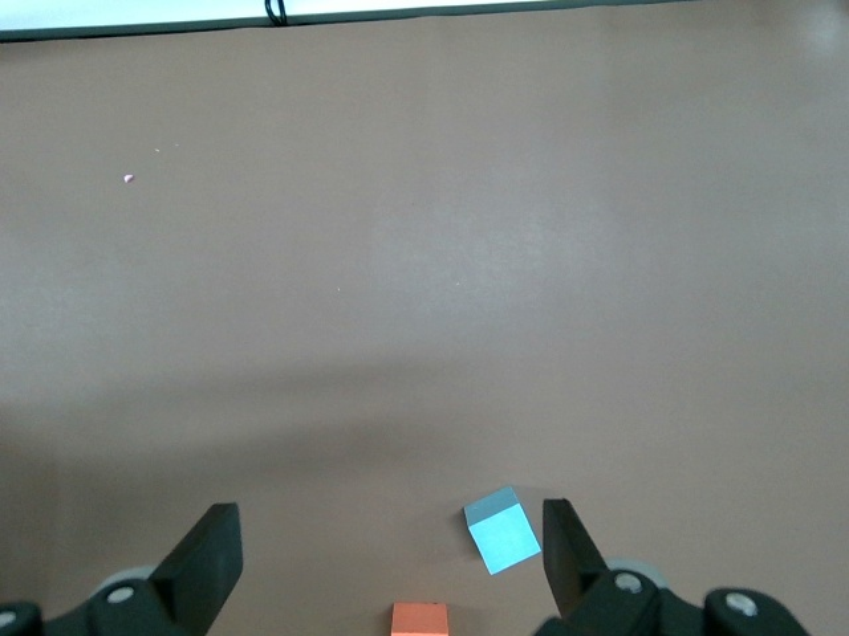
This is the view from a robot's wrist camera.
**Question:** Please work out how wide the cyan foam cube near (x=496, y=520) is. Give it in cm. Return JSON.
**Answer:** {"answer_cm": 6.1}

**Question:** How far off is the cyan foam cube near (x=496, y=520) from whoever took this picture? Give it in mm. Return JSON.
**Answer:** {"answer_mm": 546}

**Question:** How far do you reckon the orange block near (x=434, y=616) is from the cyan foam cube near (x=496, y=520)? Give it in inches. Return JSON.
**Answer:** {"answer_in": 5.6}

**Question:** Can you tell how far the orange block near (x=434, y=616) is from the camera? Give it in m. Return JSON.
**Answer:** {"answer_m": 0.578}

